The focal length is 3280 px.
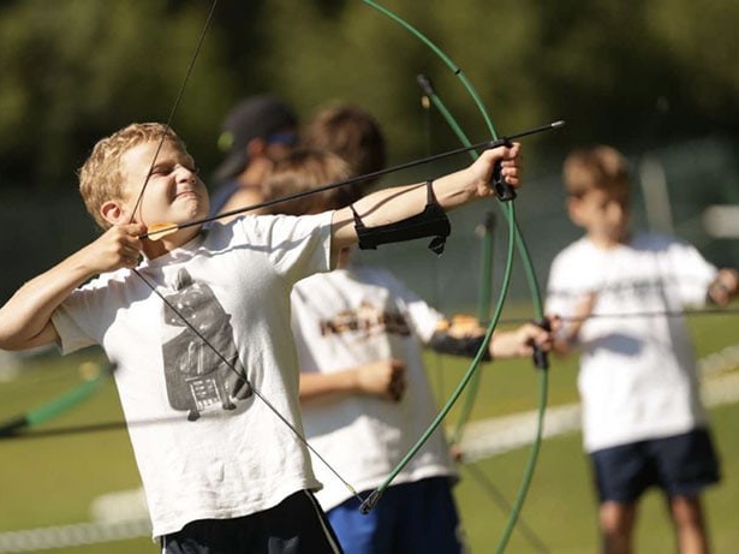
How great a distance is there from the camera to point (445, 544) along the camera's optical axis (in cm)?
954

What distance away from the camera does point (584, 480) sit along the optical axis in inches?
793

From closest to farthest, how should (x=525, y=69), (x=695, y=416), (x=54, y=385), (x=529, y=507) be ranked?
(x=695, y=416) → (x=529, y=507) → (x=54, y=385) → (x=525, y=69)

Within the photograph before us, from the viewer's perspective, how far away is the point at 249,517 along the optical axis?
24.8 ft

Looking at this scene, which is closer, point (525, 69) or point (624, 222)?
point (624, 222)

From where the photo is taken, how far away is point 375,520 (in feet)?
30.9

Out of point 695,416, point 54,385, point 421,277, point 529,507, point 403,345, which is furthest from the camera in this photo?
point 421,277

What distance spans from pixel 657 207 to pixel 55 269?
4296 centimetres

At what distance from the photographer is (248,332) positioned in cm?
760

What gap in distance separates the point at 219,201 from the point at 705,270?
6.14 ft

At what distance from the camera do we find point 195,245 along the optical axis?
7.80m

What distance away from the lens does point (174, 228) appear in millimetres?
7362

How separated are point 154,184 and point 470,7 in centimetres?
7263

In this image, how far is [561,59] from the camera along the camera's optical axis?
7952 cm

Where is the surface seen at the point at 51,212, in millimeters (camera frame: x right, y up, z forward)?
(-5368, 1094, 55324)

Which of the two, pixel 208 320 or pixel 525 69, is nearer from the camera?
pixel 208 320

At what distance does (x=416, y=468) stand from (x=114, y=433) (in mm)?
23306

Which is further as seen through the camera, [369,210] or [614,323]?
[614,323]

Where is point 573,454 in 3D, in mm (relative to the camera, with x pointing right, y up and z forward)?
(1372, -1194, 22052)

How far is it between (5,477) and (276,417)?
19.5 m

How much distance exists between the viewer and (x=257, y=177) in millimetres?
12600

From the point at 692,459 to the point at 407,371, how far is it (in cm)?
303

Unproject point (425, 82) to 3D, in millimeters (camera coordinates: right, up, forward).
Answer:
(169, 584, 9844)
